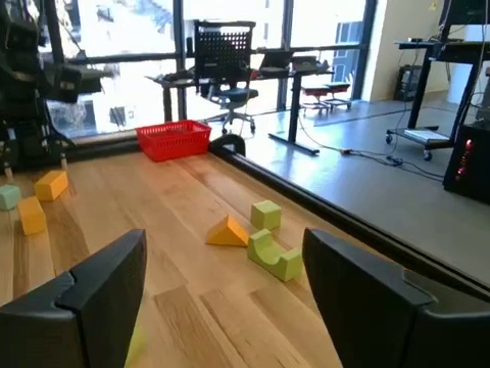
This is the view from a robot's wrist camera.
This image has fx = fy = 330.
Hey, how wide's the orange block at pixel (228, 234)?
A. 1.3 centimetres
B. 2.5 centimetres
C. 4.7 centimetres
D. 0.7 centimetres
C. 4.7 centimetres
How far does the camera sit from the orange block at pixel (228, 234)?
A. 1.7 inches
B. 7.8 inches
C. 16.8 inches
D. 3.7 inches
C. 16.8 inches
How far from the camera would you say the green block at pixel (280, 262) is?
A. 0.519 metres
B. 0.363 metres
B. 0.363 metres
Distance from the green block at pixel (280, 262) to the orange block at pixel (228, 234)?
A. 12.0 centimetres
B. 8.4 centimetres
B. 8.4 centimetres
